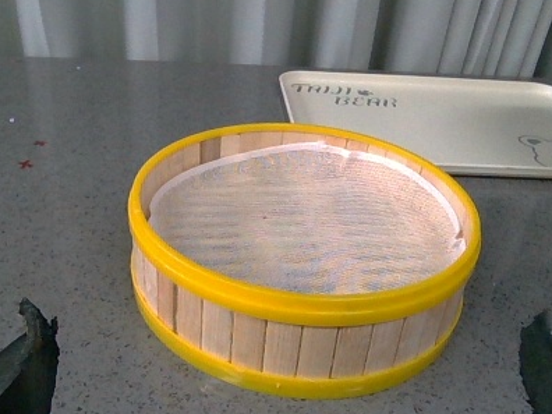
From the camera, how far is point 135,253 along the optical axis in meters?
0.326

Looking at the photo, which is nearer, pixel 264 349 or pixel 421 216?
pixel 264 349

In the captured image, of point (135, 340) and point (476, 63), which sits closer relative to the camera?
point (135, 340)

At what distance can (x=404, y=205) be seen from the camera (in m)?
0.410

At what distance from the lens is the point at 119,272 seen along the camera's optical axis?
37.0cm

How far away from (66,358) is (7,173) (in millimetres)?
245

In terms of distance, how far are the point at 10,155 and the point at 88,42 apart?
0.335 m

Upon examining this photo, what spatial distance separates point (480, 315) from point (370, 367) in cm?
11.6

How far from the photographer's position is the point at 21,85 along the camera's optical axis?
68.2 centimetres

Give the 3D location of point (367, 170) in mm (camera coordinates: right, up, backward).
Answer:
(69, 27, -434)

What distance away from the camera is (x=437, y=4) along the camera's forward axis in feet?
2.484

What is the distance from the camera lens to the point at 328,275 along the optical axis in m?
0.343

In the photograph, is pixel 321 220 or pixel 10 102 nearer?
pixel 321 220

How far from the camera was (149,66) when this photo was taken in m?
0.787

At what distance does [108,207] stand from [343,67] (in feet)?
1.549

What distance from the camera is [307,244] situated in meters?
0.371

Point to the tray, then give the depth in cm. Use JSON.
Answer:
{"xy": [470, 121], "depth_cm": 68.6}

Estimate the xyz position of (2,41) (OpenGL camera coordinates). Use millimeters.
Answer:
(-393, 239, -777)
